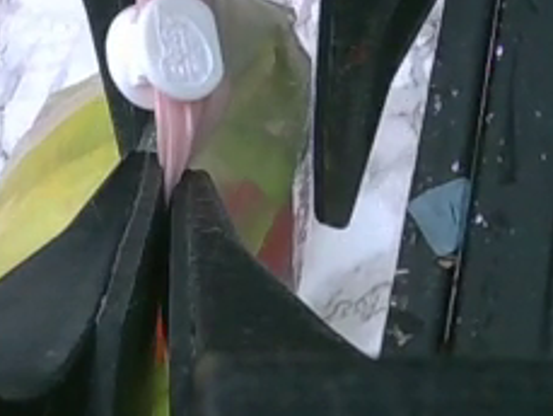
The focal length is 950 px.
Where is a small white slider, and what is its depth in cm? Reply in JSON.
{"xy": [160, 44], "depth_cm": 13.8}
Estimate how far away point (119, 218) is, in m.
0.115
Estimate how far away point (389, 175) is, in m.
0.463
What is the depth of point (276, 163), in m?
0.175
